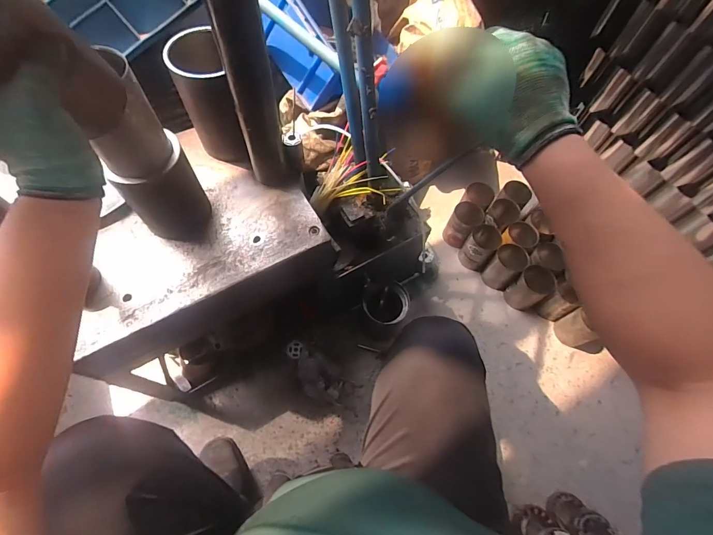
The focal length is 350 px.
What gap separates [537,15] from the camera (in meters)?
1.118

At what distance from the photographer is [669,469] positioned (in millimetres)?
262

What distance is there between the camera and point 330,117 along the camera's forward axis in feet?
2.646

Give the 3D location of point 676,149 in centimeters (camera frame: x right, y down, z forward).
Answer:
(106.3, -39.3, 116.9)

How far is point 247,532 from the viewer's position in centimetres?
37.6

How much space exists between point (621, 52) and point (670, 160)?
1.325 ft

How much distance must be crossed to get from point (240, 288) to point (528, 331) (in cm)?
83.0

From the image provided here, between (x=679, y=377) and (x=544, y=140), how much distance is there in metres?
0.223

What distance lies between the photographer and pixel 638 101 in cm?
117.4

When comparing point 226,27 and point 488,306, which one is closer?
point 226,27

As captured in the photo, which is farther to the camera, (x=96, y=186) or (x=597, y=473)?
(x=597, y=473)

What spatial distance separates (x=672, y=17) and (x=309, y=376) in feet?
4.766

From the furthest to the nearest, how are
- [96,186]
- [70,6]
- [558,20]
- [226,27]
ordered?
[558,20] → [70,6] → [226,27] → [96,186]

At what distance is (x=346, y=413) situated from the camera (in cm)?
91.2

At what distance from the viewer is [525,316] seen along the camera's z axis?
41.52 inches

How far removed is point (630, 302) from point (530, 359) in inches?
30.01

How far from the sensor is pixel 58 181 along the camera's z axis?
0.290 metres

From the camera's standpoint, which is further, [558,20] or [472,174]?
[558,20]

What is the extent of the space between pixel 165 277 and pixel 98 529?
1.128ft

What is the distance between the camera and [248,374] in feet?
3.067

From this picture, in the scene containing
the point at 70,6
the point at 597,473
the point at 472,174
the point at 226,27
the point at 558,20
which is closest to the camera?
the point at 226,27

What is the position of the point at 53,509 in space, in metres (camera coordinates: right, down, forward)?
(-0.361, 0.288, 0.418)

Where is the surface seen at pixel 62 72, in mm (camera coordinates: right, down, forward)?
(-223, -149, 268)
